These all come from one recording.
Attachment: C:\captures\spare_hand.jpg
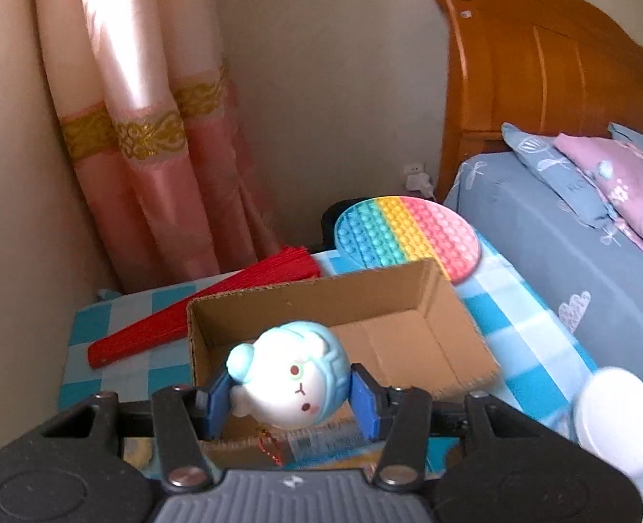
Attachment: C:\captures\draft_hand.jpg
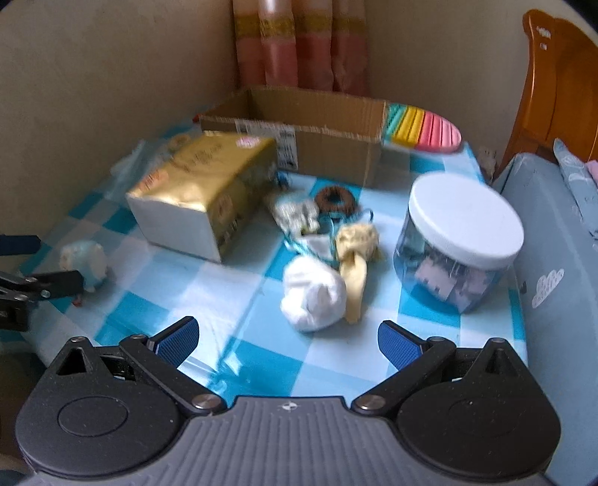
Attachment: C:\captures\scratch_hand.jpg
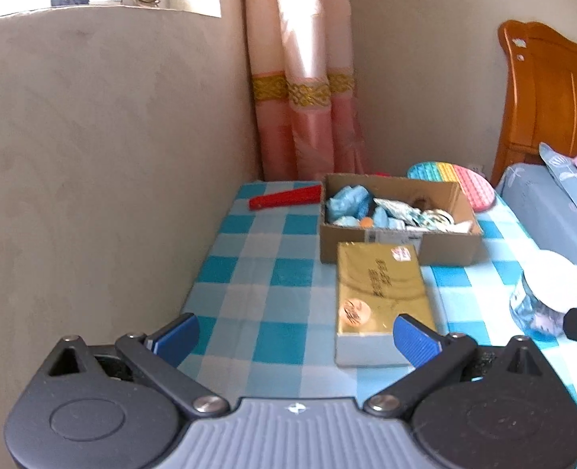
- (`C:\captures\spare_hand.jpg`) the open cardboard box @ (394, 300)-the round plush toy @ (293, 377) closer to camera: The round plush toy
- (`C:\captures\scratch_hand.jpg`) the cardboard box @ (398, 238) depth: 0.36 m
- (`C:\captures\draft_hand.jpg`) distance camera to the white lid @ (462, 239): 0.15 m
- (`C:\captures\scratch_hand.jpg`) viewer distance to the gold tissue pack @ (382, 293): 0.28 m
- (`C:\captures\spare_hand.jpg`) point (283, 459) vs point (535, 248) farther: Point (535, 248)
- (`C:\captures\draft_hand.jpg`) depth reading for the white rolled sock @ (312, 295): 0.17 m
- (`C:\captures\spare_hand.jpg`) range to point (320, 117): 1.03 m
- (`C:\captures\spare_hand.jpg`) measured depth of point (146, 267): 0.54 m
